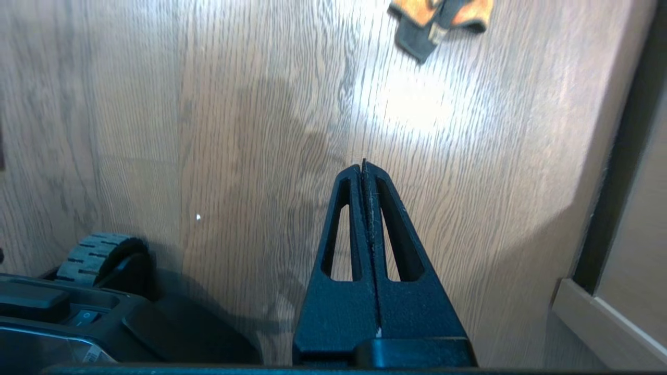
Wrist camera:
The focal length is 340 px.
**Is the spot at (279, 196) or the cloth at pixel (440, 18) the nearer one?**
the cloth at pixel (440, 18)

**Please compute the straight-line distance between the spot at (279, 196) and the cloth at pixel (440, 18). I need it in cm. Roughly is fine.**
33 cm

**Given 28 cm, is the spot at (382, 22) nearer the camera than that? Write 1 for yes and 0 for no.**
0

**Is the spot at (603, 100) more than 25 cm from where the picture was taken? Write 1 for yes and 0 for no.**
1

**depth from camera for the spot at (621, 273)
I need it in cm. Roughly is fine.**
43 cm

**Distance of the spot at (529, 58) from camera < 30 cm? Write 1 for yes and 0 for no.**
0

